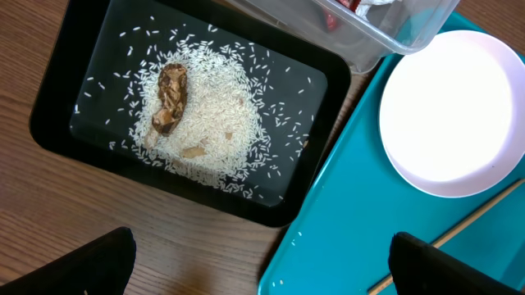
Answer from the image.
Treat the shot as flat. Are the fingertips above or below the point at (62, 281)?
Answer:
above
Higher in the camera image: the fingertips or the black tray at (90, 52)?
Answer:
the black tray at (90, 52)
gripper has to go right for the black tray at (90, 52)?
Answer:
no
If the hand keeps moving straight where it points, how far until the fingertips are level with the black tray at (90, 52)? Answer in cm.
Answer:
21.8
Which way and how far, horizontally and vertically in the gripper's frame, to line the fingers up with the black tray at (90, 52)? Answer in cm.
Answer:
left: 17.8, up: 4.1
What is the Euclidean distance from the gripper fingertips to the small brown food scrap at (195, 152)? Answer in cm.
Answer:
21.2
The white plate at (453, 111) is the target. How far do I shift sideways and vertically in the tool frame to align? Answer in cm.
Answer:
right: 22.5, down: 2.6
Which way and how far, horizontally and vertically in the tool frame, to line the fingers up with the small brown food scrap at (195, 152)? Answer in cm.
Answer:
left: 7.4, down: 6.0
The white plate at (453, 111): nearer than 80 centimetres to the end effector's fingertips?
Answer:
yes
